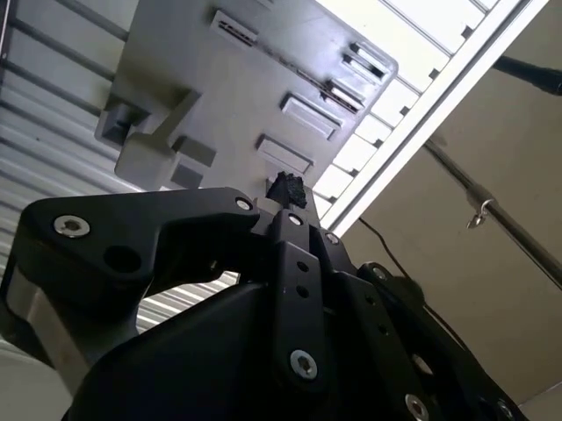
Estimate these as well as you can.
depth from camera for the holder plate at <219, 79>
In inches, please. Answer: 12 inches
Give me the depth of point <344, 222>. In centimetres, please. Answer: 41 centimetres
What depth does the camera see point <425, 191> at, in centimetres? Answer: 133 centimetres
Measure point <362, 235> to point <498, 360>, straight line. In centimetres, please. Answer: 130 centimetres
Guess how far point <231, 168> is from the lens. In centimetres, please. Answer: 36 centimetres
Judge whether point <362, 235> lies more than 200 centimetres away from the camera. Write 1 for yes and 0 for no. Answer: 0
